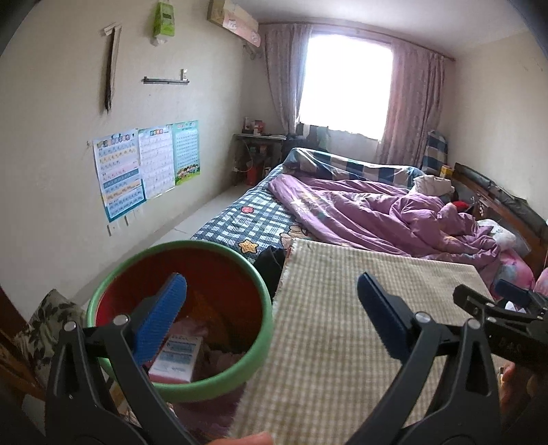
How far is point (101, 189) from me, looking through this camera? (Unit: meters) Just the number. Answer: 1.016
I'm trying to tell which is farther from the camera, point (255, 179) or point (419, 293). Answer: point (255, 179)
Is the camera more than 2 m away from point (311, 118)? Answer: Yes
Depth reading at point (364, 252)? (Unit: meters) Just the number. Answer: 0.428
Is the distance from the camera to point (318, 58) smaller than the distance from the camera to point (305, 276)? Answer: No
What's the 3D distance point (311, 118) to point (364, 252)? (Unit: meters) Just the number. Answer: 2.640
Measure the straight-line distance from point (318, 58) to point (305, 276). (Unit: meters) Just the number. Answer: 2.958
